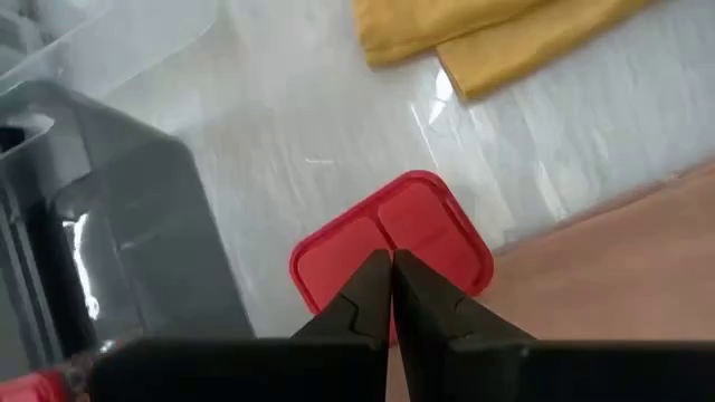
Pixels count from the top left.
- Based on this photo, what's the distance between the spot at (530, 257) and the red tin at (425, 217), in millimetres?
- 88 millimetres.
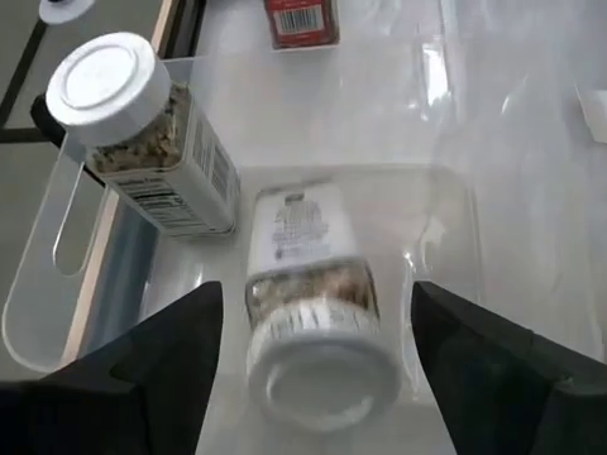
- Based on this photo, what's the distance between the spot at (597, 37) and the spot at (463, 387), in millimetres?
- 254 millimetres.
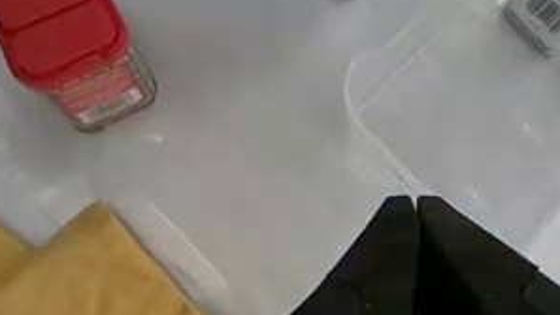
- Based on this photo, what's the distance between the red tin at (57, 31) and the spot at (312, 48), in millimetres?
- 142 millimetres.
